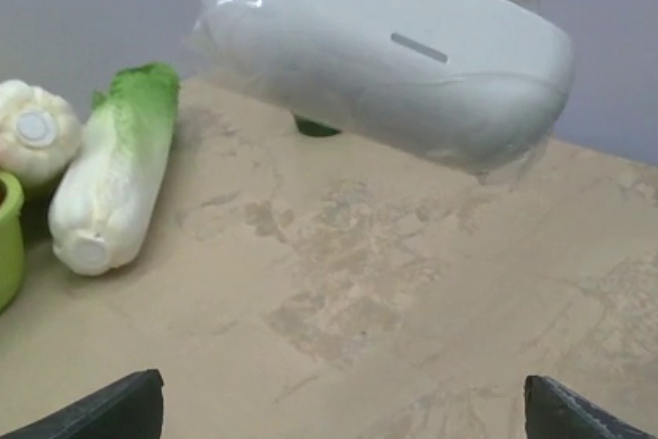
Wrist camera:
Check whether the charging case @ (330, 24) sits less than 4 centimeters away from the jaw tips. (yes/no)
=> no
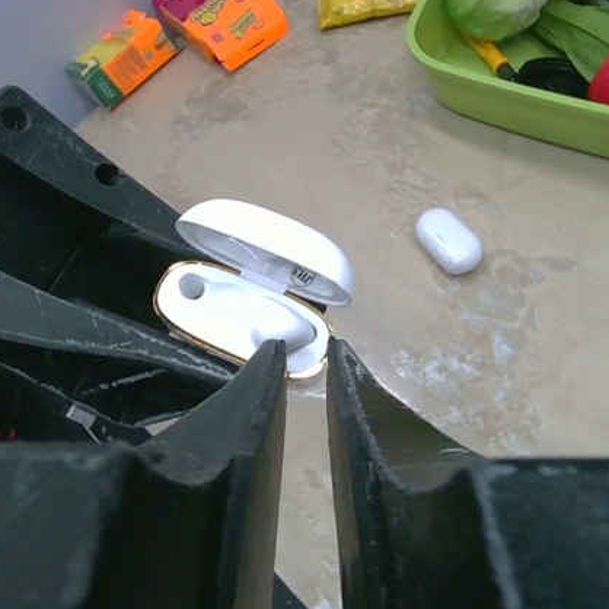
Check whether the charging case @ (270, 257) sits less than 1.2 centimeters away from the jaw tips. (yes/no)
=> no
